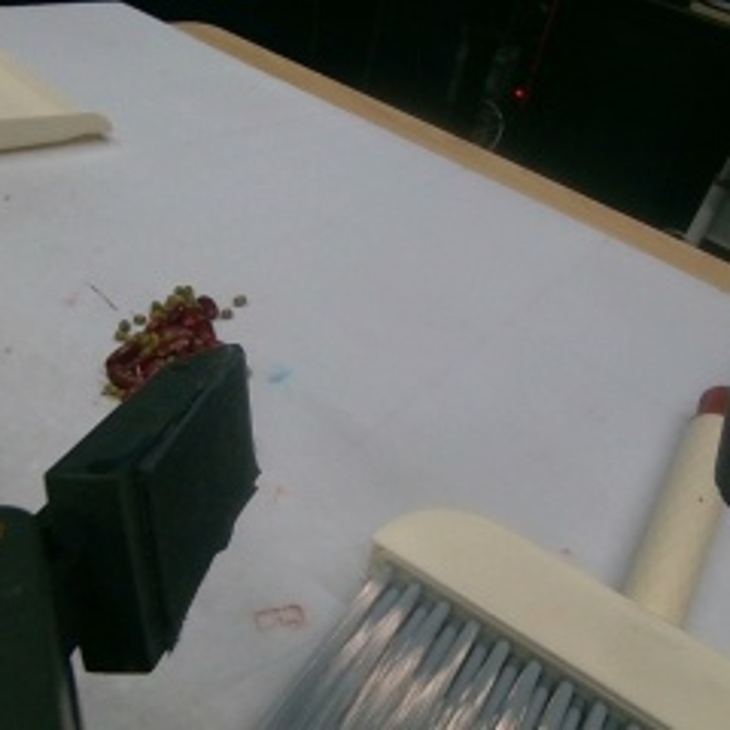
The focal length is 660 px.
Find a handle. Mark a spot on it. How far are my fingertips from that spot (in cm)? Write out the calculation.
Where the fingertips would meet: at (486, 403), depth: about 11.2 cm
Handle: at (661, 582), depth: about 22.9 cm
Ahead = object depth - fingertip depth = 22.9 - 11.2 = 11.7 cm
Right of the fingertips: about 7.0 cm
Down from the fingertips: about 6.9 cm
Total distance = sqrt(ahead^2 + right^2 + down^2) = sqrt(11.7^2 + 7.0^2 + 6.9^2) = 15.3 cm
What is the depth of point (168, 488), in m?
0.070
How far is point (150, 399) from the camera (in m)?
0.079
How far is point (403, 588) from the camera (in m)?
0.208
